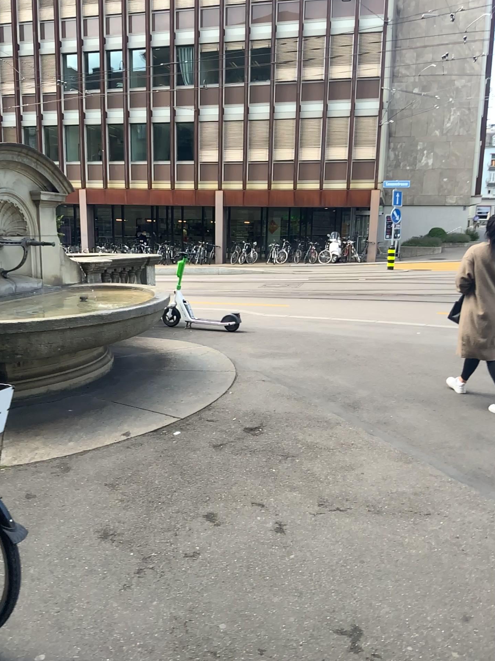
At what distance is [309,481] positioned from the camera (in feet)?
10.7

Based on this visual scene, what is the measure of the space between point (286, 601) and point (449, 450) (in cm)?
193

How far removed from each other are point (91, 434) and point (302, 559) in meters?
1.97

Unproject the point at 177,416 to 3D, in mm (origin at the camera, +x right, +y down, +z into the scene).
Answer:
(-544, 671, 4284)

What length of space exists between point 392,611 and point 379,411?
7.92 feet

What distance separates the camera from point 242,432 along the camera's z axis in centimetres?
401

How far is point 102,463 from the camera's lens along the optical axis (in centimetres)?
346

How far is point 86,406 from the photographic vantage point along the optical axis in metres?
4.50

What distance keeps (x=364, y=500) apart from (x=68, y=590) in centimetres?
158

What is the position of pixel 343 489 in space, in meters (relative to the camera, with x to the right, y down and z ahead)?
(0.55, 0.91, 3.16)

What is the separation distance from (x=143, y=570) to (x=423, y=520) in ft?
4.65

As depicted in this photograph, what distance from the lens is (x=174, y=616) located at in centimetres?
212

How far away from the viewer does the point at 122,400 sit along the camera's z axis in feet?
15.2

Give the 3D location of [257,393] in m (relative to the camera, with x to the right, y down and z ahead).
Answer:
(0.09, 0.56, 4.91)

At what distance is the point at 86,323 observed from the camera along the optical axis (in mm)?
4438

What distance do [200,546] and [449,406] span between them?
2819 mm

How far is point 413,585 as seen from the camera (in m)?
2.32

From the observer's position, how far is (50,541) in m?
2.63
